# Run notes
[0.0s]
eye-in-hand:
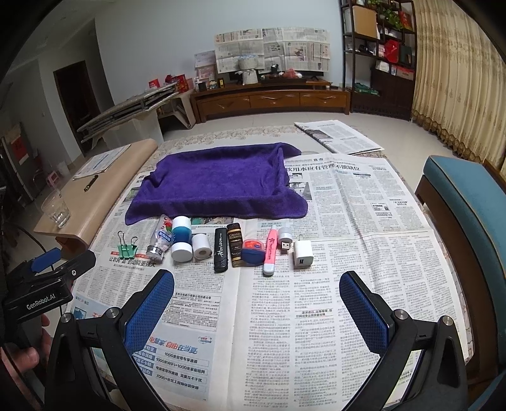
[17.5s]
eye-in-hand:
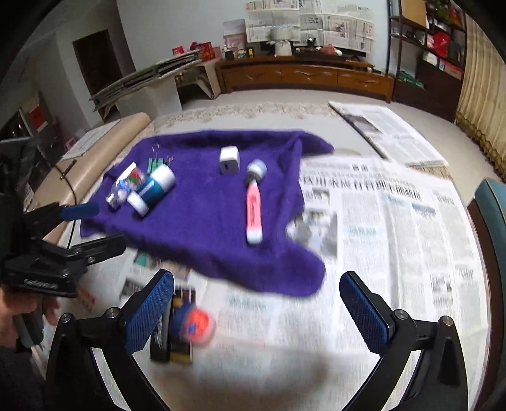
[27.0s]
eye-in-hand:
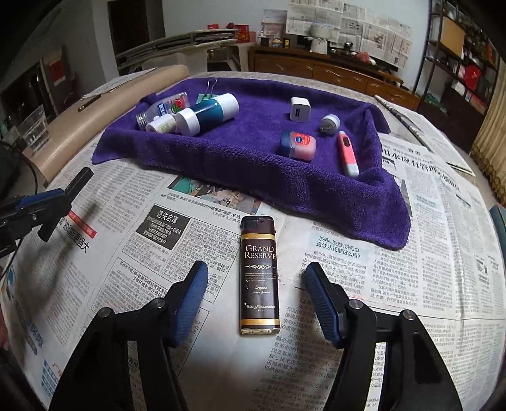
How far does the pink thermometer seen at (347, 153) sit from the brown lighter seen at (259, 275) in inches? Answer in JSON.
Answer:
{"estimate_in": 5.5}
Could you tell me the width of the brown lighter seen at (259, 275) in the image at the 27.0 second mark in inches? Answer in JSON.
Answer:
{"estimate_in": 0.9}
